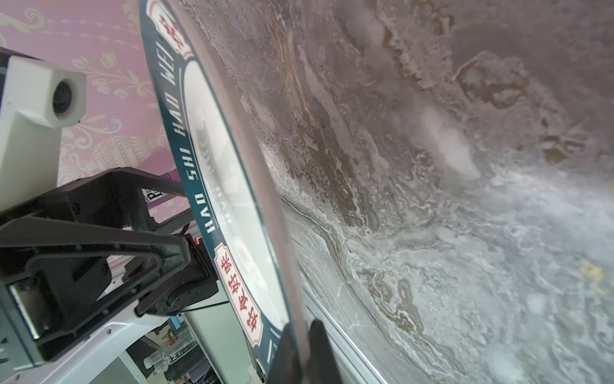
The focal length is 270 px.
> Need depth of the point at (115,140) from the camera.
51.1 cm
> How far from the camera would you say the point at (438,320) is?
16.3 cm
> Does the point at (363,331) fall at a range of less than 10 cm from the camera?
no
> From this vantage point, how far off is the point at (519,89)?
8.8 cm
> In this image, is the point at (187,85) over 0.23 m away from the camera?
no
